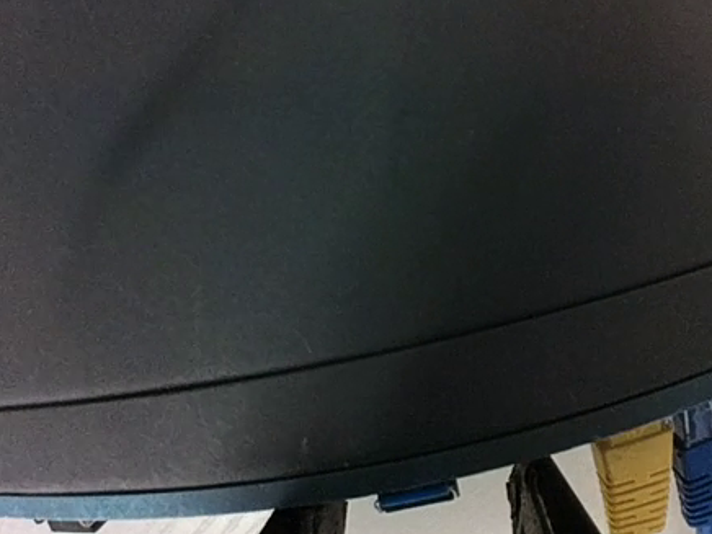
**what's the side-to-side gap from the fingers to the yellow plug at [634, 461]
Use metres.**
right 0.035 m

